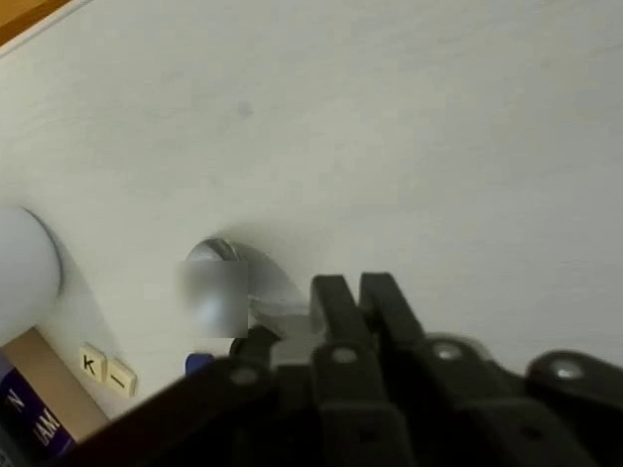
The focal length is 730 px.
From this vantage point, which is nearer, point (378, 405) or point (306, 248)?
point (378, 405)

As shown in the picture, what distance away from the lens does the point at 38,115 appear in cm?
35.9

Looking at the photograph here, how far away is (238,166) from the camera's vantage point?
0.965 ft

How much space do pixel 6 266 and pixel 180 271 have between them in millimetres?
97

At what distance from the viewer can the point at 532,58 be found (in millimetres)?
214

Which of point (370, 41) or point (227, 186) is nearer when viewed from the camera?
point (370, 41)

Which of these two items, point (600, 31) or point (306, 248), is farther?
point (306, 248)

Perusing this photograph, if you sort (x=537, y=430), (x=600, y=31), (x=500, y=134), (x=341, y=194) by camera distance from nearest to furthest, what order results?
(x=537, y=430) < (x=600, y=31) < (x=500, y=134) < (x=341, y=194)

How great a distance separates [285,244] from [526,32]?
0.414ft

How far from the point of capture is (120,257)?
14.39 inches

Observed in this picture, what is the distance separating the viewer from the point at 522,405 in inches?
4.26

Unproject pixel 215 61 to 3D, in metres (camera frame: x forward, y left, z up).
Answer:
(0.280, 0.037, 0.067)

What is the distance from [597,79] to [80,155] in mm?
239

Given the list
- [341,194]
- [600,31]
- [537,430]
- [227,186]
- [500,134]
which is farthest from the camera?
[227,186]

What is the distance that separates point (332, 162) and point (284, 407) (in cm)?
15.7

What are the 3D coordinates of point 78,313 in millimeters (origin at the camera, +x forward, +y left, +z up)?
(410, 135, -47)

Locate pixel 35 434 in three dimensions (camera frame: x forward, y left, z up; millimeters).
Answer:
(445, 175, -128)

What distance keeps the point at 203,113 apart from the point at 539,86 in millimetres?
133

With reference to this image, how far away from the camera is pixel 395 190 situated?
25.7 cm

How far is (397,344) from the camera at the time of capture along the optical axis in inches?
5.36

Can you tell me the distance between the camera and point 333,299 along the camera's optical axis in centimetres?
15.4

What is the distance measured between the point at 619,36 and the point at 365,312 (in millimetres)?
109

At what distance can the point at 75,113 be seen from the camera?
341mm
